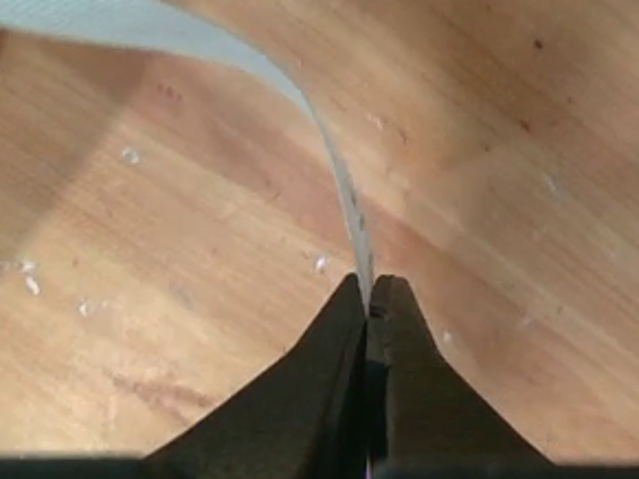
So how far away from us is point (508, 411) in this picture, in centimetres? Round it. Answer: 20
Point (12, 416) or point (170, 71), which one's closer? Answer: point (170, 71)
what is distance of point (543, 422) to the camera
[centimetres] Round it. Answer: 20
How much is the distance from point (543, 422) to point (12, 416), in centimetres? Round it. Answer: 12
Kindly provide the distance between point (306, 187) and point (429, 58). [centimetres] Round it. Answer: 3
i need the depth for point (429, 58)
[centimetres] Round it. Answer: 15
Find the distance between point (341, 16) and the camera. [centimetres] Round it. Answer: 15
